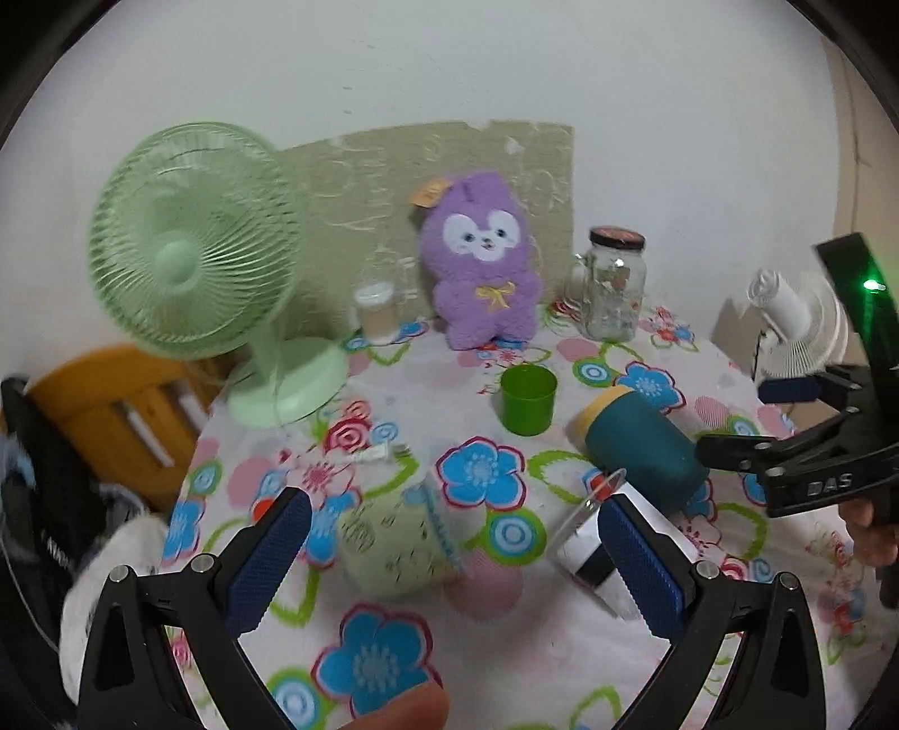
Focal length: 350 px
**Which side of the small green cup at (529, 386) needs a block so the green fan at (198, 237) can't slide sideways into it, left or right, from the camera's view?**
Left.

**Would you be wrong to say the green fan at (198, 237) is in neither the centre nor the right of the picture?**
No.

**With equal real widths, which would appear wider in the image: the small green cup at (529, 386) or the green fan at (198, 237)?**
The green fan.

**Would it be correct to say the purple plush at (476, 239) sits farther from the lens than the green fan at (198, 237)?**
Yes.

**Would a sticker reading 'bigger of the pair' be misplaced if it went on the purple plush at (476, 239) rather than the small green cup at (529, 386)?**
No.

